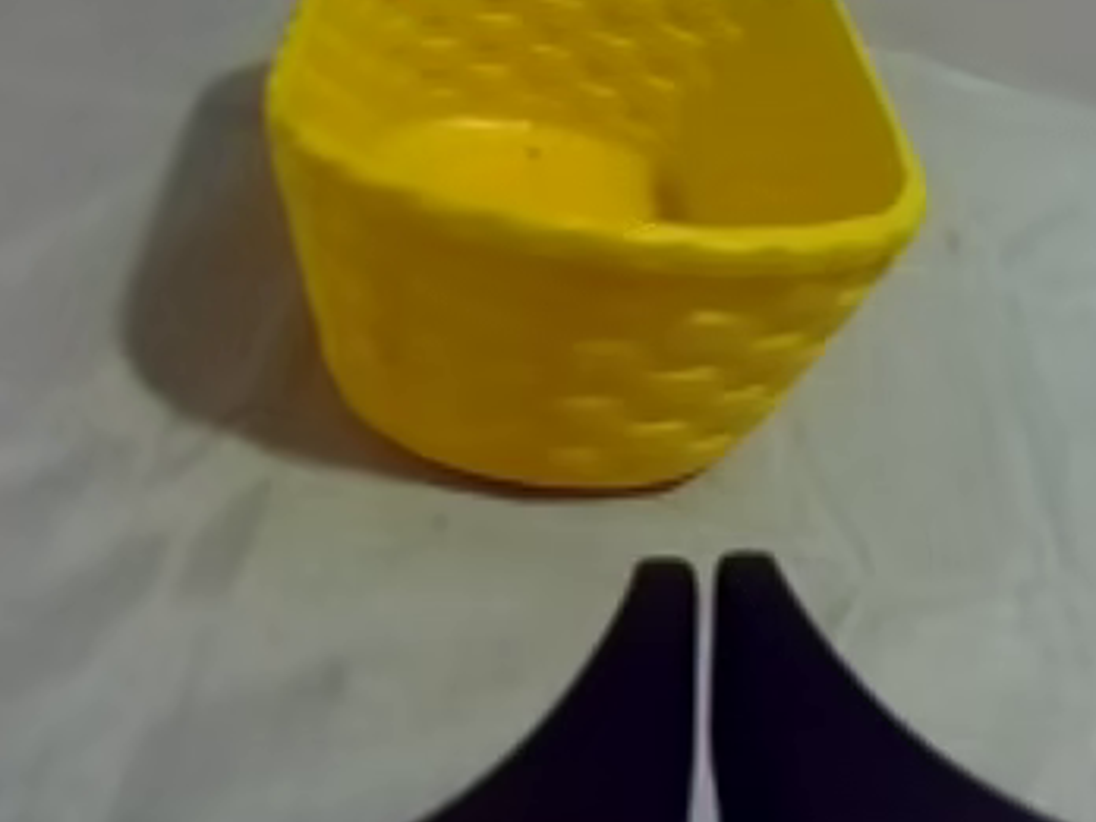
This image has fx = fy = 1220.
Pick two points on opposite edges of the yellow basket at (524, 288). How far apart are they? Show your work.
Actual size ≈ 17.4 cm
Edges: (270, 73), (854, 302)
Size in the image = sqrt((854 - 270)^2 + (302 - 73)^2) = 627 px
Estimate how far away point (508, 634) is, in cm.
33.3
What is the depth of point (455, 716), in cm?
30.9
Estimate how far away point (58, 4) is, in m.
0.519
